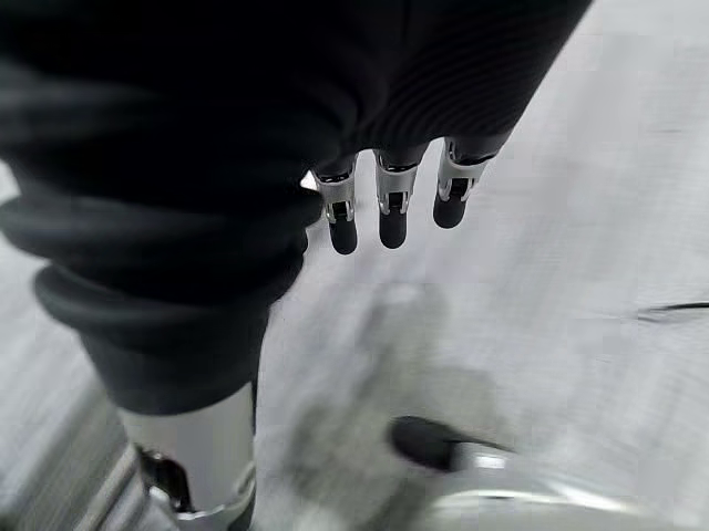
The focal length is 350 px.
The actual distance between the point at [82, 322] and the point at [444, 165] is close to 0.138 m.
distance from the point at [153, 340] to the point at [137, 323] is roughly 0.004 m
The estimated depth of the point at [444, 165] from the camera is 0.148 m.
